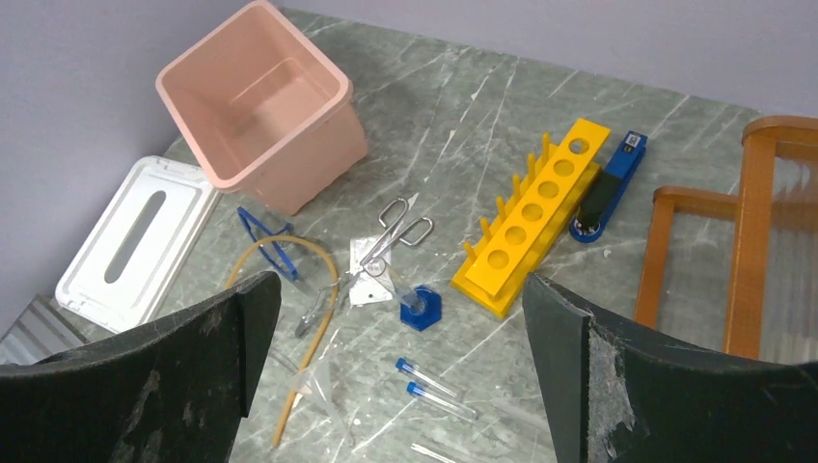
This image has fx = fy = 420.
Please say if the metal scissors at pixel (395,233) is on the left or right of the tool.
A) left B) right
A
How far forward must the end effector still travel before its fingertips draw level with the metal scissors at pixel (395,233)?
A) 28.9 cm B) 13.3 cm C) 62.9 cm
A
